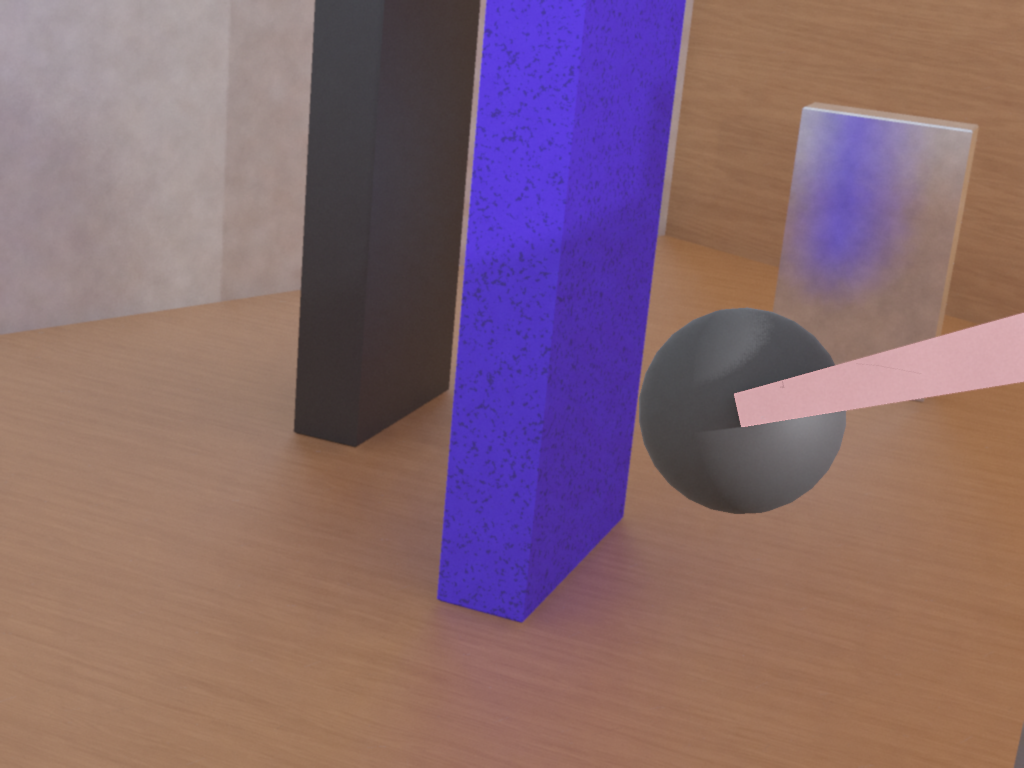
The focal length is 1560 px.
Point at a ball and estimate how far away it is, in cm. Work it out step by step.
Position in the image: (709, 420)
Opposite edges: (717, 311), (764, 511)
Span in the image = √((764 - 717)² + (511 - 311)²) = 205 px
Physical span ≈ 4.6 cm
Depth = focal length · physical span / span in the image = 1560 · 4.6 / 205 = 35.0 cm
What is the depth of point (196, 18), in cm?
361.4
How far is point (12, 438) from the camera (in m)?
2.902
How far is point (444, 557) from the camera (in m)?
2.393
